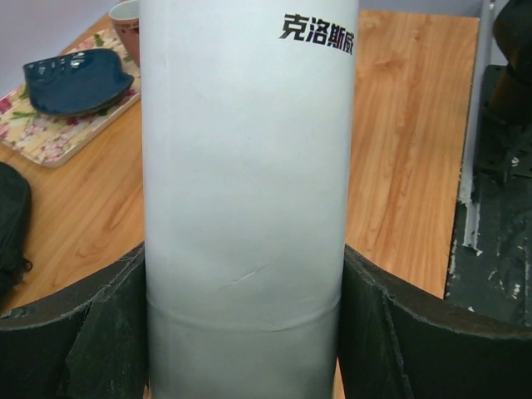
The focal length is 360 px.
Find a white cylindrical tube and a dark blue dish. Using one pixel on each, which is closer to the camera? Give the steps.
White cylindrical tube: pixel (248, 61), depth ≈ 8.0 cm
Dark blue dish: pixel (80, 82), depth ≈ 55.5 cm
Comparison: 8.0 < 55.5
Answer: white cylindrical tube
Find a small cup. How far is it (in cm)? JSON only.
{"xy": [126, 17], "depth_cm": 54.9}
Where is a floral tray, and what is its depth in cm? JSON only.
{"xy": [47, 137], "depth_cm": 52.7}
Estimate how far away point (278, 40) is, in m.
0.08
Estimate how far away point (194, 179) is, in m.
0.09
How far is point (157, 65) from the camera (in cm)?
8.7
